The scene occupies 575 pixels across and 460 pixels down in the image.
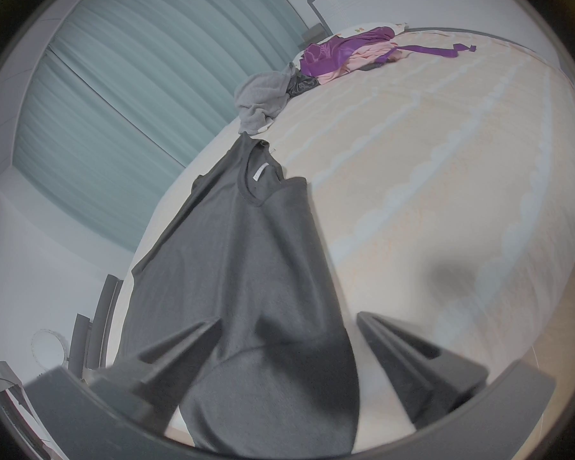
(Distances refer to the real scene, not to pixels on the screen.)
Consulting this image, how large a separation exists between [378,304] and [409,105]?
0.716 feet

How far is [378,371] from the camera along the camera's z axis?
0.060m

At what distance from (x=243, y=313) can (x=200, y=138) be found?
5.505 feet

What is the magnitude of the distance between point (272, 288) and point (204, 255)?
137 millimetres

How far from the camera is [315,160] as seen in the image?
0.595ft

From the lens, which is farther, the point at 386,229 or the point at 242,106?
the point at 242,106

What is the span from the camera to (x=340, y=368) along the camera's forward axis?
0.224 feet

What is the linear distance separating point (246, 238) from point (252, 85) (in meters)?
0.462

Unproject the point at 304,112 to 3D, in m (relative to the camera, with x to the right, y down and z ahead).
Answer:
(0.035, -0.236, 0.292)

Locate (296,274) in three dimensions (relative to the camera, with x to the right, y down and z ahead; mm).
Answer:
(6, 30, 110)

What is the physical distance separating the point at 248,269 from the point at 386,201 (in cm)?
12.3

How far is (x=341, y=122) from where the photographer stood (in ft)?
0.643

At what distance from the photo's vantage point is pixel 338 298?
0.307ft

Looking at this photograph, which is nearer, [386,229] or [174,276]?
[386,229]

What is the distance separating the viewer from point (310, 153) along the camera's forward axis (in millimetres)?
196

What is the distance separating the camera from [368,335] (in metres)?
0.071

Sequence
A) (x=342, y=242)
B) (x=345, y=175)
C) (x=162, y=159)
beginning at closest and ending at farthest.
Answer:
(x=342, y=242) < (x=345, y=175) < (x=162, y=159)

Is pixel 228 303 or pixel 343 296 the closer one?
pixel 343 296

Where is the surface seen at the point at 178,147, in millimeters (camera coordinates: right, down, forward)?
(-1011, -780, 1283)

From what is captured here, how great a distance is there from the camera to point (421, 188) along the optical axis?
9.5 centimetres

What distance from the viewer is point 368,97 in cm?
19.6

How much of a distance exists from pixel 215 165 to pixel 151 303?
35.3 centimetres

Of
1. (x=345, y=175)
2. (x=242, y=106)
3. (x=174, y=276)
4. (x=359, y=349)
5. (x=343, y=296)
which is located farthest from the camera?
(x=242, y=106)
